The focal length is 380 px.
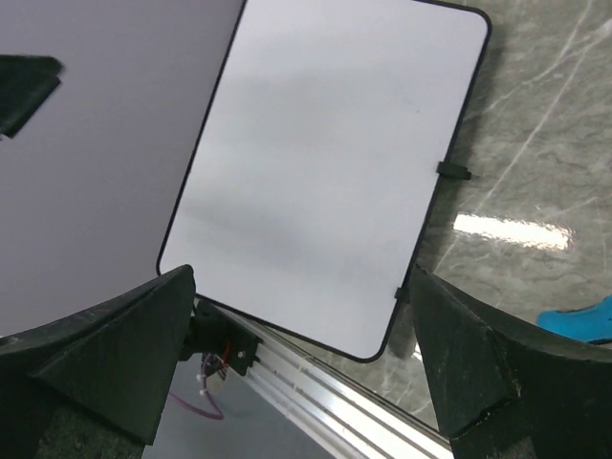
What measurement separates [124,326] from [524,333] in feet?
0.31

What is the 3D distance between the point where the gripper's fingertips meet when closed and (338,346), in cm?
30.1

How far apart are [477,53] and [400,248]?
0.23 m

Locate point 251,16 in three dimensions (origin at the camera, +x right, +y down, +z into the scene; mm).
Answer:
(-79, -266, 470)

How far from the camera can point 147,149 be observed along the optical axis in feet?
2.68

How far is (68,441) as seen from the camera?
0.251 ft

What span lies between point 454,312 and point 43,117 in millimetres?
830

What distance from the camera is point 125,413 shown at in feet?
0.32

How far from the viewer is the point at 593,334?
301mm

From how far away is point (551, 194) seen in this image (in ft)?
1.19

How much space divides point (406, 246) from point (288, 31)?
0.986ft

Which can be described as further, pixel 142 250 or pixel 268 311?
pixel 142 250

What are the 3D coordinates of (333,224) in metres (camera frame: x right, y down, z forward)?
(0.023, -0.004, 0.433)

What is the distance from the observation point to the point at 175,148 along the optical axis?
33.68 inches

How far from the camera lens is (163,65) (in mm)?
808

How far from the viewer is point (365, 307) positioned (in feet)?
1.38

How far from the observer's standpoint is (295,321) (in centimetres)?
43.6

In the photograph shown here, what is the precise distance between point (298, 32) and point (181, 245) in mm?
304

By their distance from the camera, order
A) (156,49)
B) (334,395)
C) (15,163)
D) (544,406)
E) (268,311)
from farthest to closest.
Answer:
(156,49) > (15,163) > (334,395) > (268,311) > (544,406)

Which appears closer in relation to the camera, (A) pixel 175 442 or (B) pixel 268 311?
(B) pixel 268 311

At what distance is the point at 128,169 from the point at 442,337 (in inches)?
32.67

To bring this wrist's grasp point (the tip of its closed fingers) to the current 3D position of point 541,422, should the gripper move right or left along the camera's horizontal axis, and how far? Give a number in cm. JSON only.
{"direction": "right", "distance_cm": 4.4}

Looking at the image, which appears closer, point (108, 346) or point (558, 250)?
point (108, 346)

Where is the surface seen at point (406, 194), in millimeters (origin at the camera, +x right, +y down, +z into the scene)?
(104, -37, 418)

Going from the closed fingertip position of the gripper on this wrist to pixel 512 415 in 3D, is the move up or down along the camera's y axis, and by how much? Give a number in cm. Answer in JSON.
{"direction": "down", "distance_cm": 1.7}

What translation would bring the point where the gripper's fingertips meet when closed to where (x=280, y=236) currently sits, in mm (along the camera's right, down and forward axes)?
(-33, -8, 295)

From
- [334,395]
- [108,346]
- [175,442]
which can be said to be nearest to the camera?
[108,346]
